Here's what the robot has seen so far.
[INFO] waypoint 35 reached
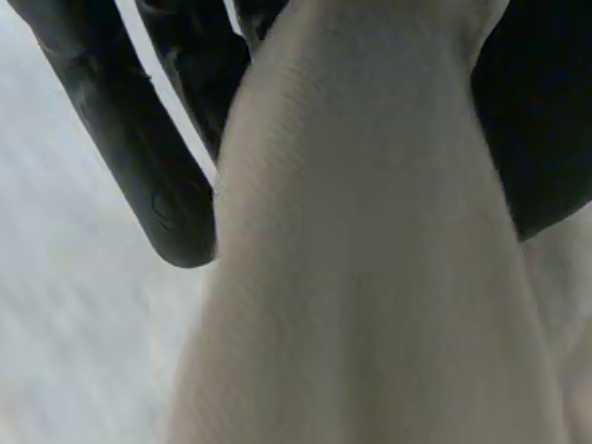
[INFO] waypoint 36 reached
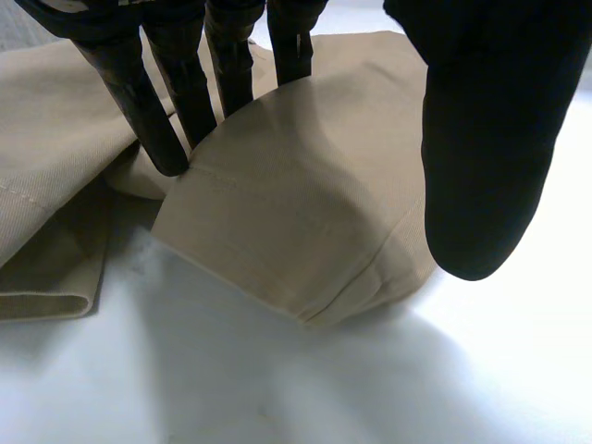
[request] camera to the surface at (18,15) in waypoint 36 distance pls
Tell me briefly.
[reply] It's roughly 60.2 cm from the lens.
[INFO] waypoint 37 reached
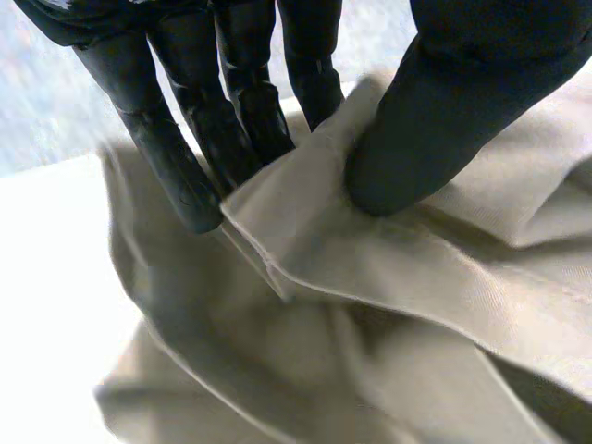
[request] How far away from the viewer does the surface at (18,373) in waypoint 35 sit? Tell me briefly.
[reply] The camera is 54.0 cm from the surface at (18,373) in waypoint 35.
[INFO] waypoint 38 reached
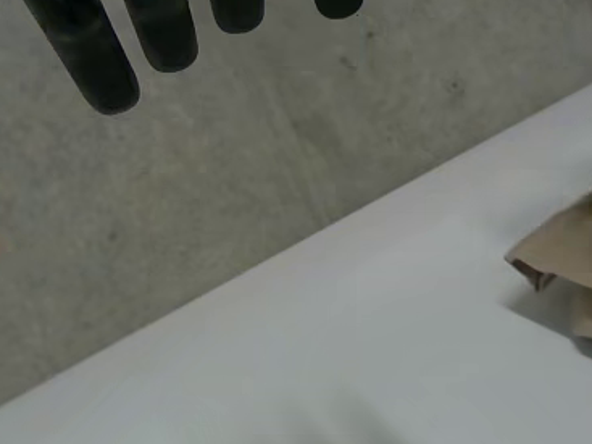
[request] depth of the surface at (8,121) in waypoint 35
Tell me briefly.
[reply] Roughly 55.2 cm.
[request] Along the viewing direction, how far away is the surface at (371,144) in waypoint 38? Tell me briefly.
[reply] Approximately 72.6 cm.
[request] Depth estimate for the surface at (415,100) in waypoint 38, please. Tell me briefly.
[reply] Approximately 73.4 cm.
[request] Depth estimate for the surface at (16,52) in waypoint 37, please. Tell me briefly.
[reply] It's about 53.5 cm away.
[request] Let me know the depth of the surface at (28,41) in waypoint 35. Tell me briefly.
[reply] Looks like 55.8 cm.
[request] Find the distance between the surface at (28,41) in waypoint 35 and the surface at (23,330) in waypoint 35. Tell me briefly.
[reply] I'd say 24.1 cm.
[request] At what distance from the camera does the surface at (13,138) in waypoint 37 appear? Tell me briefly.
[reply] About 57.5 cm.
